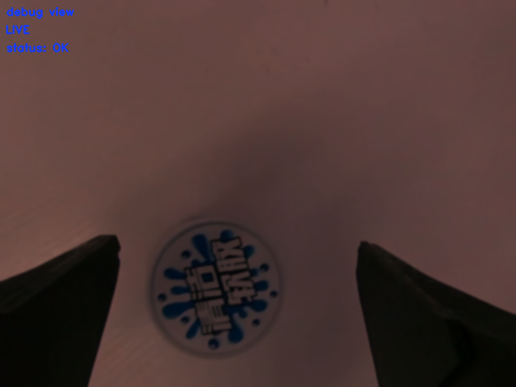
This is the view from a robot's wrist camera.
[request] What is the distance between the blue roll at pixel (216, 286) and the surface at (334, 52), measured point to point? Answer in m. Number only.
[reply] 0.180
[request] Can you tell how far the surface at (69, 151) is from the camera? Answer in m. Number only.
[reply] 0.253
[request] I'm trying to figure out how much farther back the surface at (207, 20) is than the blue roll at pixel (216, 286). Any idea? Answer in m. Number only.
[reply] 0.078
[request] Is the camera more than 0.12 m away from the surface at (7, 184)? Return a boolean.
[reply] true
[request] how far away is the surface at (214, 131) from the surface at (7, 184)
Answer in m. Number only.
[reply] 0.123
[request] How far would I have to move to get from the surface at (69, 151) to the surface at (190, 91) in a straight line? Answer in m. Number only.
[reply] 0.080
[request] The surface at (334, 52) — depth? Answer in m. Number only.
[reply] 0.293
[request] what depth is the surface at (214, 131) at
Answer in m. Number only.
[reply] 0.272
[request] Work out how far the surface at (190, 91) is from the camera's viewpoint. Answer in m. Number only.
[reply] 0.270
